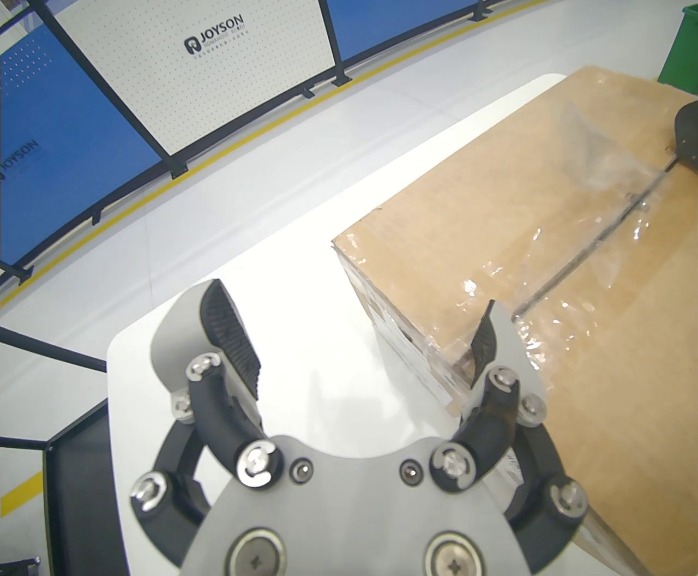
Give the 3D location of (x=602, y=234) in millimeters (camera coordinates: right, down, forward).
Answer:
(144, -32, 144)

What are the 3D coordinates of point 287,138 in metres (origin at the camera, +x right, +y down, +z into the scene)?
(-0.494, -1.075, 1.834)

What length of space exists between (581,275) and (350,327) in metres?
0.241

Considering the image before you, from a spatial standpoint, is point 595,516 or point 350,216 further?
point 350,216

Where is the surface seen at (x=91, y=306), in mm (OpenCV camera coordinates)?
(-1563, 107, 1453)

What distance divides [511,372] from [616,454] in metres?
0.070

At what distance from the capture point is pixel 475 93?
160.6 centimetres

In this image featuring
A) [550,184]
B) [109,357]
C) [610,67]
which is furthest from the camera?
[610,67]

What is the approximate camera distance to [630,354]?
112mm

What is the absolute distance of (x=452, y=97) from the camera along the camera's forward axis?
5.347 feet

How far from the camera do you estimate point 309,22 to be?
1.711 m

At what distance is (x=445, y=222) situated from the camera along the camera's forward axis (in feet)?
0.567

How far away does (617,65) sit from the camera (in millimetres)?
1484

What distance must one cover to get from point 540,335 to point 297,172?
1713 millimetres

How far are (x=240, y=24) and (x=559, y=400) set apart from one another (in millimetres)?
2419

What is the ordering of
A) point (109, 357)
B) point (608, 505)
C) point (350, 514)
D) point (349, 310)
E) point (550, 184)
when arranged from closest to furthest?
1. point (350, 514)
2. point (608, 505)
3. point (550, 184)
4. point (349, 310)
5. point (109, 357)

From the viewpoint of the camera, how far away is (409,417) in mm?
268

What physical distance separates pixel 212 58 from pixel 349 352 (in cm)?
226.5

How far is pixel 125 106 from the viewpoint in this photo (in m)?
1.561

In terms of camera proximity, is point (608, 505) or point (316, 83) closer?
point (608, 505)

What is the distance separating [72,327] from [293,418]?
75.82 inches

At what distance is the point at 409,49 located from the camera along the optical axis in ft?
6.894

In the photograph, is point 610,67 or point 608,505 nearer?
point 608,505
